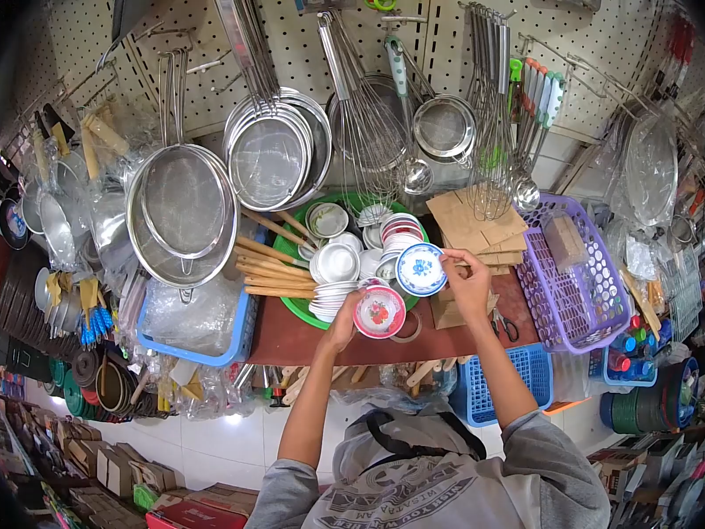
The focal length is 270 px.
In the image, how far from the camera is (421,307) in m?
0.66

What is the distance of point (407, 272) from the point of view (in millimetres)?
458

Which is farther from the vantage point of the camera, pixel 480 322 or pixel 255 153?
pixel 480 322

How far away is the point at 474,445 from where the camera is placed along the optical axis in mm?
379

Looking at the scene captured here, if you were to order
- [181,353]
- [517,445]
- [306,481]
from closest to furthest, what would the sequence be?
[517,445] < [306,481] < [181,353]

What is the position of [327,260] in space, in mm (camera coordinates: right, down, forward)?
(-48, -8, 526)

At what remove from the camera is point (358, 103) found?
40.5 centimetres

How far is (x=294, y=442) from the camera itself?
13.99 inches

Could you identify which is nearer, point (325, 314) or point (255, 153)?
point (255, 153)

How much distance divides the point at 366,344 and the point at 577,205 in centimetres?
78.8

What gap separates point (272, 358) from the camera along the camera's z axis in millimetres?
617

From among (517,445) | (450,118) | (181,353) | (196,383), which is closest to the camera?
(517,445)

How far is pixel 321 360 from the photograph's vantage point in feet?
1.36

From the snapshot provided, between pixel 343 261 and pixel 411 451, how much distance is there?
371 millimetres

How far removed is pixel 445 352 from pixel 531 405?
269 millimetres

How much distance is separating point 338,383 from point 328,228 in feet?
2.12

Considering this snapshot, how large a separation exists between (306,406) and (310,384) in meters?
0.04

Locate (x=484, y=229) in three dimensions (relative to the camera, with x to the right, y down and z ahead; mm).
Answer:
(291, -77, 544)

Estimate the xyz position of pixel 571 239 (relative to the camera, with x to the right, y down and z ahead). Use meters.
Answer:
(0.651, -0.075, 0.609)

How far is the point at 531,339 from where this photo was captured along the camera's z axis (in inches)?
23.08

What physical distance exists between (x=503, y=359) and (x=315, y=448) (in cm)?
33.7

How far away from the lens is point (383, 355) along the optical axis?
605 mm
